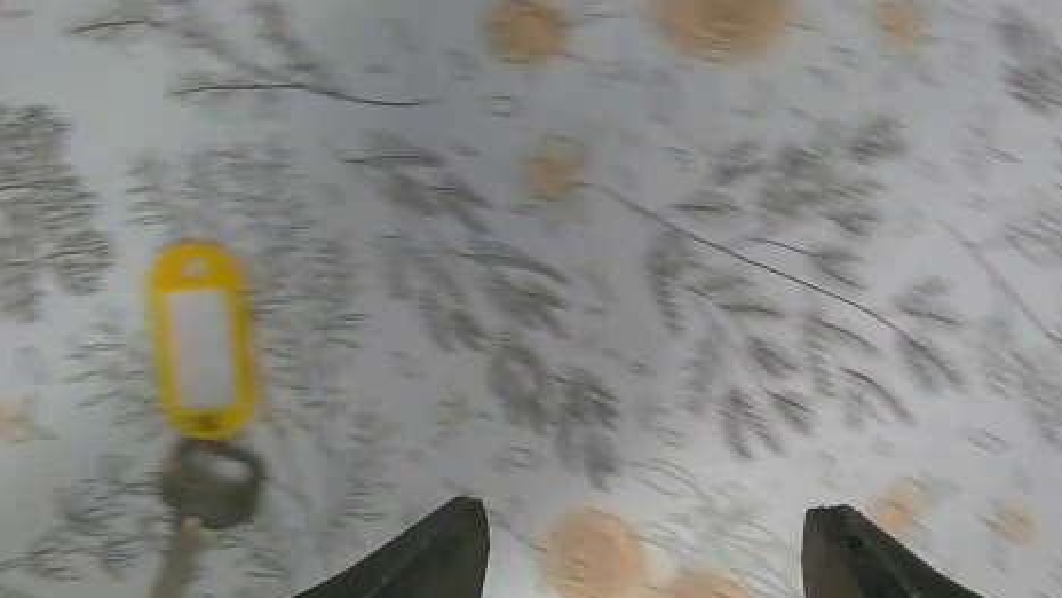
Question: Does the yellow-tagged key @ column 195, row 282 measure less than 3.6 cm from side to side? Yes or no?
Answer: Yes.

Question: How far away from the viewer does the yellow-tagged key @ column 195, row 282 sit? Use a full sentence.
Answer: The estimated depth of the yellow-tagged key @ column 195, row 282 from the camera is 8.8 in.

